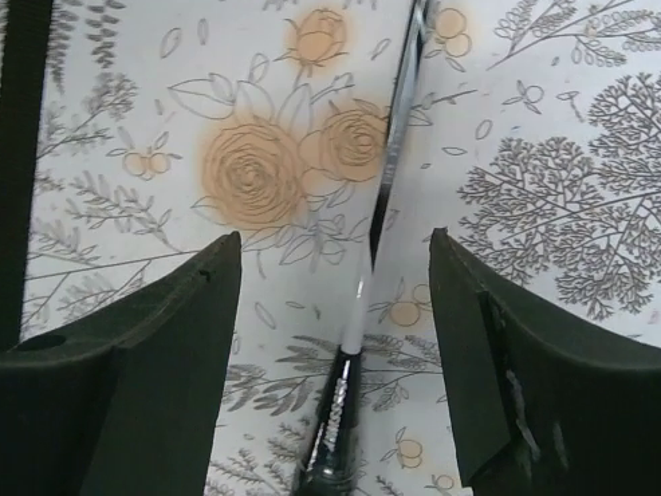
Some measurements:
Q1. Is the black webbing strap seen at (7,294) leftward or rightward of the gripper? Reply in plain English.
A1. Looks like left.

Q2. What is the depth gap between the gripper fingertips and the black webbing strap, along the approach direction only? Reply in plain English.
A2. Estimated 2.6 cm.

